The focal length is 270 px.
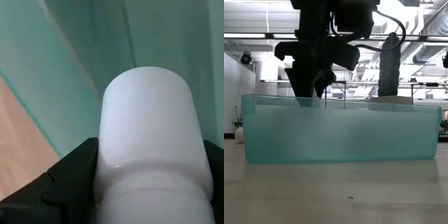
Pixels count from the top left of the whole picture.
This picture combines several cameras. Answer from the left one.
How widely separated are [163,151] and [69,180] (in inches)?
1.06

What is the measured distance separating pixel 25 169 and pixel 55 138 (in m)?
0.035

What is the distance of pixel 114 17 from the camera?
0.494 feet

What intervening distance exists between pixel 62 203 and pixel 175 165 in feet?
0.105

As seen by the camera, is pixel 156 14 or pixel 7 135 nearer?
pixel 156 14

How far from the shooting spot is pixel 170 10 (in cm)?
14.7

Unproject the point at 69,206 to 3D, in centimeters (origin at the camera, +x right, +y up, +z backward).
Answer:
(-1.0, -2.2, -6.5)

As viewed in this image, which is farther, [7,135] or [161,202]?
[7,135]

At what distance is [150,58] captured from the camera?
6.22 inches

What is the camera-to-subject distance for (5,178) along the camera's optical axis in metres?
0.201

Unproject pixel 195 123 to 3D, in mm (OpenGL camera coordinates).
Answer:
(29, -4, -94)

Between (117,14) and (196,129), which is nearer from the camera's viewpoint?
(196,129)

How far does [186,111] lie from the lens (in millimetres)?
95

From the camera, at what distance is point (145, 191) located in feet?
0.230

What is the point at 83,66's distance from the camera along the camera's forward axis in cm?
16.3

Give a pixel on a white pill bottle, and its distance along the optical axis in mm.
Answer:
(149, 130), 83 mm

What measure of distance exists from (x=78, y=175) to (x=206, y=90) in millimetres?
114

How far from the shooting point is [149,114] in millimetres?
88
